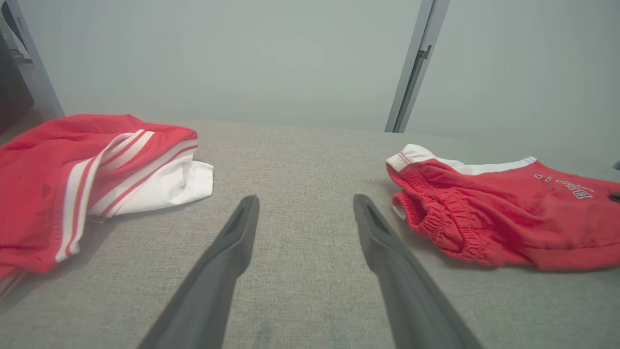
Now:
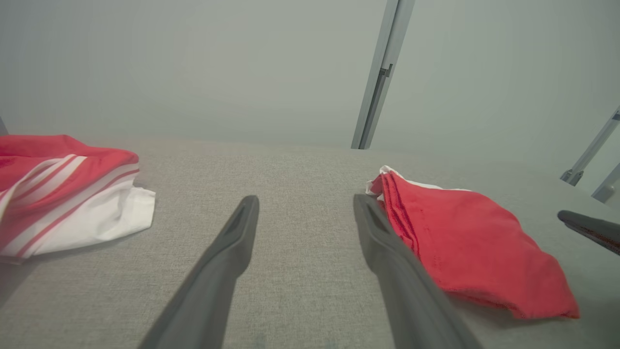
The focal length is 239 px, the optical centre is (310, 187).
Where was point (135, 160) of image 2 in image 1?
[195, 136]
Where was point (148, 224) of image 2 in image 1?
[209, 192]
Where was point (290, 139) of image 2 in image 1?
[323, 123]
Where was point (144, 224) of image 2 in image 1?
[205, 192]
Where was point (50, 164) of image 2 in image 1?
[125, 137]
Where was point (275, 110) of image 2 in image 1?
[310, 94]
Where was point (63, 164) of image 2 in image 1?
[136, 137]
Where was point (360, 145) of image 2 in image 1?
[395, 127]
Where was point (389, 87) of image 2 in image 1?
[426, 69]
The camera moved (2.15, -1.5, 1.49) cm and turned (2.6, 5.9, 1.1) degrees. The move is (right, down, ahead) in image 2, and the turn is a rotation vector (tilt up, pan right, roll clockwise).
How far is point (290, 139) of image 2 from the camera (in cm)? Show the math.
Same point in image 1: (323, 123)
Lens distortion: small
With the camera's turn undone = (323, 123) rotated by (-2.6, -5.9, -1.1) degrees = (297, 135)
Parallax in x = 297 − 290 = 7 px, too small to triangulate
Depth ≈ 71.5 cm
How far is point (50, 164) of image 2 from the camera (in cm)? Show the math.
Same point in image 1: (125, 137)
Lens distortion: too large to triangulate
Depth ≈ 19.6 cm
